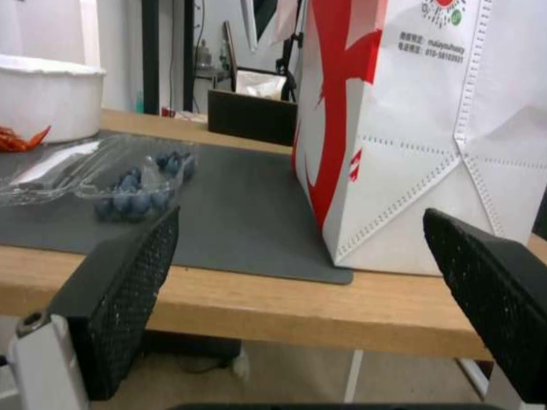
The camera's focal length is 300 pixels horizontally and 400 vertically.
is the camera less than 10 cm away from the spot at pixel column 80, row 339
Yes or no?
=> yes
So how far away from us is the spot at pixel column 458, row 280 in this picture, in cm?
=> 9.9
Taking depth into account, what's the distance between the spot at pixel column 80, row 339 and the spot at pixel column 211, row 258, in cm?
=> 18.8
